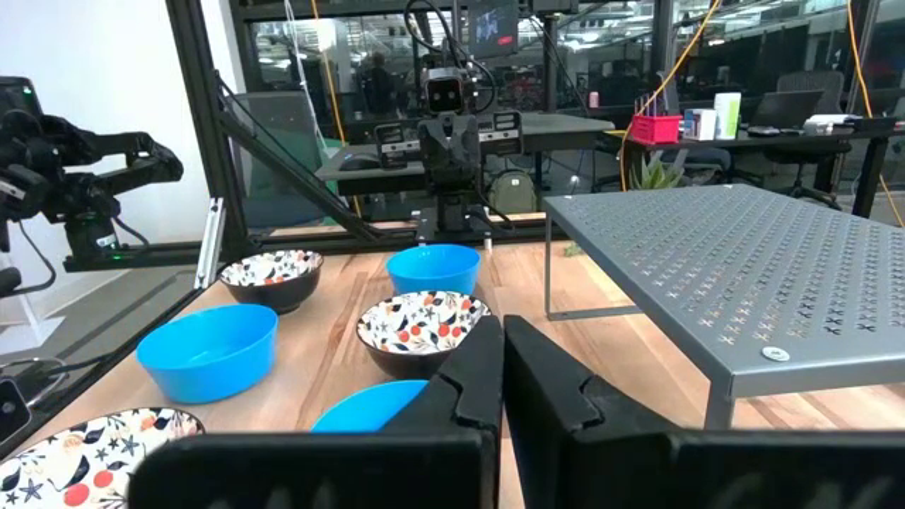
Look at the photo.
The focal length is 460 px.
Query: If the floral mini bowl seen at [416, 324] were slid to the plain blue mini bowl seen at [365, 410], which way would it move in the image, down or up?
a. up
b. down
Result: b. down
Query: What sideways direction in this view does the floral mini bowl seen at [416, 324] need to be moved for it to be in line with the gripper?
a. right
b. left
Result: a. right
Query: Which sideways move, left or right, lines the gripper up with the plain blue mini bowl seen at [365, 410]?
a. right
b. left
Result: b. left
